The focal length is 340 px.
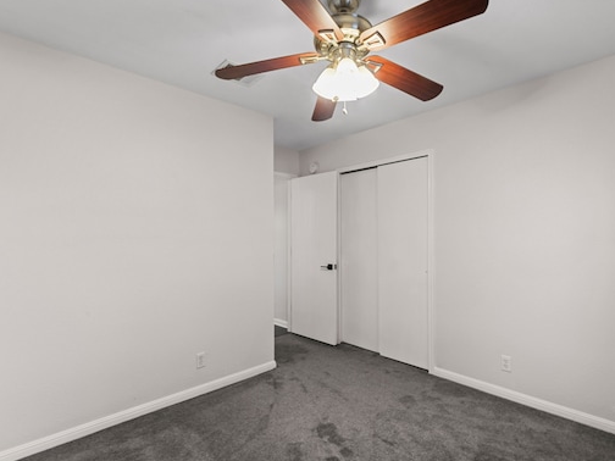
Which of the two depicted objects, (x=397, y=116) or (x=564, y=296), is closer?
(x=564, y=296)

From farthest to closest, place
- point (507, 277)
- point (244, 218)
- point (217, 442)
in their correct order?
point (244, 218)
point (507, 277)
point (217, 442)

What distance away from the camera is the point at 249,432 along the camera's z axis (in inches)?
89.1

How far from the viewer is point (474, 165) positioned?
9.31 feet

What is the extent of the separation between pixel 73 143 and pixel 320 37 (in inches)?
70.8

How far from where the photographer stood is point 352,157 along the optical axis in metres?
3.88

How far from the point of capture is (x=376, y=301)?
3.72m

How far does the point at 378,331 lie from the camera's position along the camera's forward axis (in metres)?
3.65

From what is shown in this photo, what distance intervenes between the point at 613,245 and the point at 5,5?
3.78 m

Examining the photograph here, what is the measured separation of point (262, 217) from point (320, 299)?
1.39 metres

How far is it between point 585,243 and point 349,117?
7.28ft

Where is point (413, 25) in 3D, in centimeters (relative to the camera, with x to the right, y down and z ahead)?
(42, -81, 133)

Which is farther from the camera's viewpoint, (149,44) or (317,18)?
(149,44)

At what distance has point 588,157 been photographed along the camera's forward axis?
2.22 m

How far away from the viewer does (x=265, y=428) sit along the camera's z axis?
2.30 meters

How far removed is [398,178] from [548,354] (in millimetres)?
1966

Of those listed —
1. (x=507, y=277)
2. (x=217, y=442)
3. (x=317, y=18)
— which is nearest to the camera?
(x=317, y=18)

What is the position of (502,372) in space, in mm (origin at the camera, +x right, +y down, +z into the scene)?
(1565, 1141, 2620)

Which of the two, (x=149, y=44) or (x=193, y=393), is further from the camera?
(x=193, y=393)

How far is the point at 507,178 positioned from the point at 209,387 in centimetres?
297

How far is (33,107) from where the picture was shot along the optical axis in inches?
86.5

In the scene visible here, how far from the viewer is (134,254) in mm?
2553

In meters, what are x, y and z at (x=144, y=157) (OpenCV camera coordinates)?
(-1.20, -0.54, 2.62)
